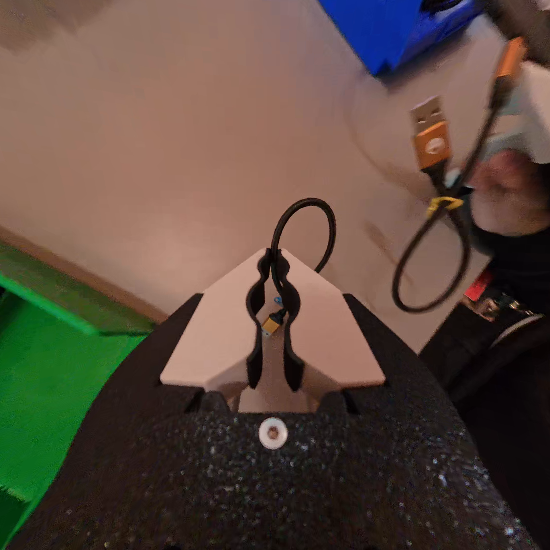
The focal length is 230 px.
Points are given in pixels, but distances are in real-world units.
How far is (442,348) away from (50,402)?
1.446 feet

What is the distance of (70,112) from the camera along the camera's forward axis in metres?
0.236

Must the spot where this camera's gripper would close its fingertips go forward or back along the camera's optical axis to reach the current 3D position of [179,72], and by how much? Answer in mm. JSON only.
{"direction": "forward", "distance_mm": 98}

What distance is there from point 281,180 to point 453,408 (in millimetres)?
241

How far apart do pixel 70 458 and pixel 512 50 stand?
22.9 centimetres

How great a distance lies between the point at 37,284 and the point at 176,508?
179 mm

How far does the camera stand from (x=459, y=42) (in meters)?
0.285

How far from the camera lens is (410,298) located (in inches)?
10.11

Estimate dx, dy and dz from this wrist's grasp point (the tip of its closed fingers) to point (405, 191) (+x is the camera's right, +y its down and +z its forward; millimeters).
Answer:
(151, -82, 113)

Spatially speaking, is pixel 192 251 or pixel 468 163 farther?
pixel 192 251

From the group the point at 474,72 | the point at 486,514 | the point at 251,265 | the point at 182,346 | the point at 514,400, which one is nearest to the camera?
the point at 486,514

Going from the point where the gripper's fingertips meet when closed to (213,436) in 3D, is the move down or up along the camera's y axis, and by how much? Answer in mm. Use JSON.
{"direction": "down", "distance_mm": 49}

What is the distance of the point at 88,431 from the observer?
53mm

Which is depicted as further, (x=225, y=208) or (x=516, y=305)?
(x=516, y=305)

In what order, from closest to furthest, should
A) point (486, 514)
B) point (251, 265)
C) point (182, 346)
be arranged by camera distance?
point (486, 514), point (182, 346), point (251, 265)

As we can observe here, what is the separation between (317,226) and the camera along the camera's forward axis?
9.98 inches

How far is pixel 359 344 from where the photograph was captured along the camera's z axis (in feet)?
0.245

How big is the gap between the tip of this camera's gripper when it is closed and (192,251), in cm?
12.1

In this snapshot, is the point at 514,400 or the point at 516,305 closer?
the point at 514,400

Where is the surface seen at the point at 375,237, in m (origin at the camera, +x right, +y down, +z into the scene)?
(0.113, -0.043, 0.259)

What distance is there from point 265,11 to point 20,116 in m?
0.286

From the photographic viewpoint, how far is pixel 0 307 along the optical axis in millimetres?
213

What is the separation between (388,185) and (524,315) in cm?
25.8

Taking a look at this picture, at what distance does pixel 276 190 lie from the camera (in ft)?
0.827

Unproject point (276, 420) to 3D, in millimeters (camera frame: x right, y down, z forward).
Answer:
(0, 33, 52)

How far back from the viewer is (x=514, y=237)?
244 mm

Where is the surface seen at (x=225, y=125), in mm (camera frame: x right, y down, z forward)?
(-54, -164, 252)
